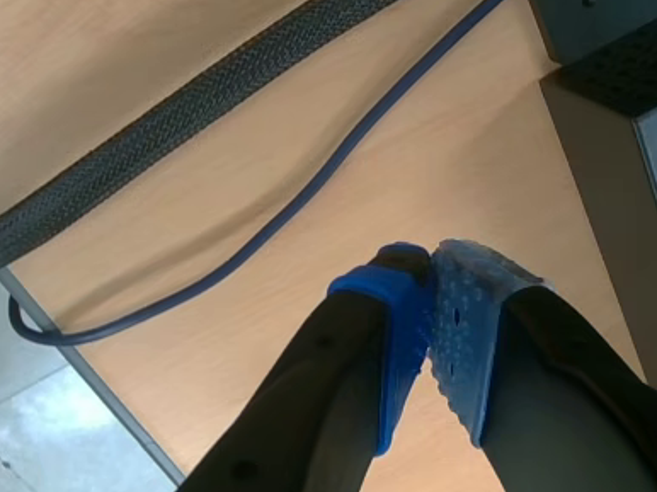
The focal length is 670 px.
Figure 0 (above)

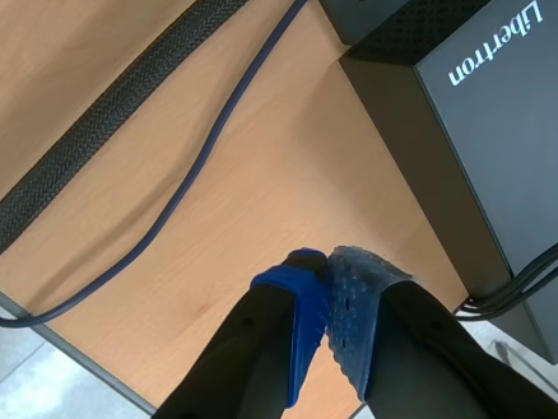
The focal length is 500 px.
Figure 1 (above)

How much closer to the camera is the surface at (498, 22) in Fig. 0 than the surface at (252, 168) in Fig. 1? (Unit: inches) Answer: 1.6
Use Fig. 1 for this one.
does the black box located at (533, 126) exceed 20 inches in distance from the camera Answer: no
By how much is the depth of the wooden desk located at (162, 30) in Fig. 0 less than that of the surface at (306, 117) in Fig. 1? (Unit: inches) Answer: 2.1
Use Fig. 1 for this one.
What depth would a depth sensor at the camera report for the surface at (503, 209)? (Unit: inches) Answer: 11.2
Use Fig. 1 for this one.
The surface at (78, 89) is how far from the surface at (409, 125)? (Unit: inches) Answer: 6.9
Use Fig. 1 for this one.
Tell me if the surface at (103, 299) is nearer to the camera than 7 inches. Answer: no
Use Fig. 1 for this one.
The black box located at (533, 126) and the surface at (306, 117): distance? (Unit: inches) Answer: 5.0
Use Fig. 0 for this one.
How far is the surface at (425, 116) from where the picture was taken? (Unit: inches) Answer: 10.9
